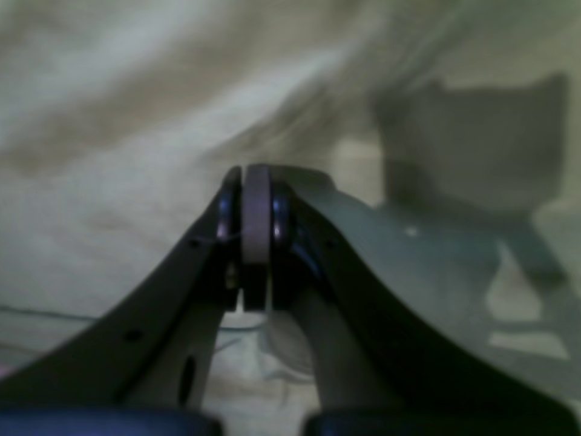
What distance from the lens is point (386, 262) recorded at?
12.9 centimetres

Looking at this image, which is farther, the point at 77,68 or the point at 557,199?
the point at 77,68

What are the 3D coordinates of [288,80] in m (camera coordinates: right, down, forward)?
(-0.001, -0.049, 0.118)

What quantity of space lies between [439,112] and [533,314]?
0.074 meters

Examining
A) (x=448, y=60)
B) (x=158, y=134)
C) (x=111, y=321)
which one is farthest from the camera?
(x=158, y=134)

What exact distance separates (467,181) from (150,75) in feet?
0.423

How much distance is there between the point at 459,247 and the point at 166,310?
99mm

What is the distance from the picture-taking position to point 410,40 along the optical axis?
102 mm

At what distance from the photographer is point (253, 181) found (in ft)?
0.323

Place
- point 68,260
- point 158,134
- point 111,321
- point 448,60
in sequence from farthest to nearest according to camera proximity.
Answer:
point 68,260 > point 158,134 > point 448,60 > point 111,321

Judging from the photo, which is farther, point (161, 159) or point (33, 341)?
point (33, 341)

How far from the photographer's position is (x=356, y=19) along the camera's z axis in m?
0.104

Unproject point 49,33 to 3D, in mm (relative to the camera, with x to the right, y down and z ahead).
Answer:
(-117, -89, 150)

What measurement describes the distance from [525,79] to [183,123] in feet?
0.389

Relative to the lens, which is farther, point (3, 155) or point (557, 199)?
point (3, 155)

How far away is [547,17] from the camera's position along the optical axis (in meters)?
0.090

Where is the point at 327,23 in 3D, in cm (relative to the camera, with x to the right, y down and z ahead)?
(1.2, -6.2, 10.7)

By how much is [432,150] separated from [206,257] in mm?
79

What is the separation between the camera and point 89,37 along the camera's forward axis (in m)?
0.142

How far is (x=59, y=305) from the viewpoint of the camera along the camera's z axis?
0.233 meters

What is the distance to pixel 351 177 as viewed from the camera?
0.122m

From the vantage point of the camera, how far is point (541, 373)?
12.3 centimetres

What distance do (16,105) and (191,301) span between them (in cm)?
19.4
